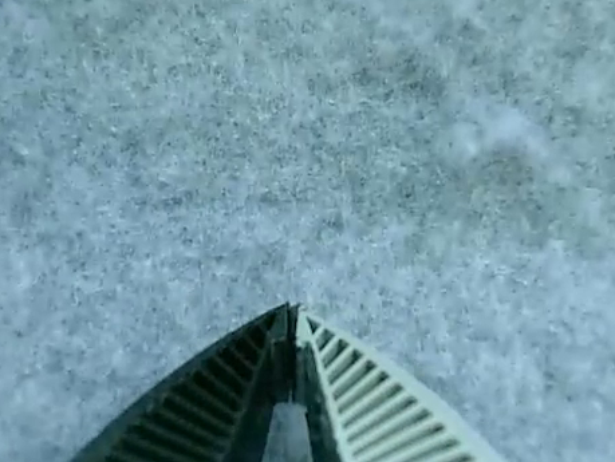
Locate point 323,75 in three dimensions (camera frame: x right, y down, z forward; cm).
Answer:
(0.4, -3.6, 13.9)

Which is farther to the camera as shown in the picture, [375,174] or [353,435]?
[375,174]

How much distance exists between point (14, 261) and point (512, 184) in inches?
4.43

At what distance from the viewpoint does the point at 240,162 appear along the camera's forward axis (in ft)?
0.451

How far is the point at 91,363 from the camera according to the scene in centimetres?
13.4

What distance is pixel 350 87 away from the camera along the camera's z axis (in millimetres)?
138

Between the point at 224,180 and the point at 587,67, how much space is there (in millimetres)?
84

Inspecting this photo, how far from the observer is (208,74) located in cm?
14.1

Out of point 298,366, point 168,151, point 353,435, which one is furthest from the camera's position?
point 168,151

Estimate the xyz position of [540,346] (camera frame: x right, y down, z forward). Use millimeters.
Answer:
(48, 24, 124)

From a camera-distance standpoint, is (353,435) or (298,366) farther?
(298,366)

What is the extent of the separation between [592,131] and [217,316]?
0.091 m

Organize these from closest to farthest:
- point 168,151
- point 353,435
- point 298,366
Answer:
point 353,435, point 298,366, point 168,151

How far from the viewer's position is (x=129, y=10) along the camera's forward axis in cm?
14.4

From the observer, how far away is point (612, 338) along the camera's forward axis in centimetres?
12.3

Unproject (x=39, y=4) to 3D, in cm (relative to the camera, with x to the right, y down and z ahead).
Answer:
(-6.3, -5.3, 14.6)

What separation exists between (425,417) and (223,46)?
3.73 inches

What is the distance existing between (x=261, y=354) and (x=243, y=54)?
7.1 cm

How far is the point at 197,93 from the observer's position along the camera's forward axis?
14.1 cm

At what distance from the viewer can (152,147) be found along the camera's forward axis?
0.140 metres

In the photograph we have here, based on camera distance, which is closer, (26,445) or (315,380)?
(315,380)

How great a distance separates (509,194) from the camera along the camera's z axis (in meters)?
0.131
